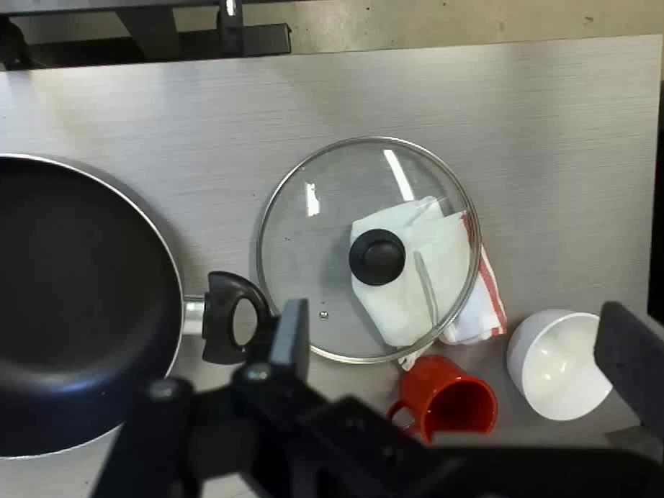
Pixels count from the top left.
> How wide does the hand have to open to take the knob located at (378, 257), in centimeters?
~5.9 cm
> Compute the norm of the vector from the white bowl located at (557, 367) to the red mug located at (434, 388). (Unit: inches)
~7.2 in
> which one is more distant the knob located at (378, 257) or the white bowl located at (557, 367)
The white bowl
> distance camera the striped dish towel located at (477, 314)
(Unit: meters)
~0.602 m
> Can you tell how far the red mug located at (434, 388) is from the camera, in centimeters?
~56.1 cm
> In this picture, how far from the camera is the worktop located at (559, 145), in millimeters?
~617 mm
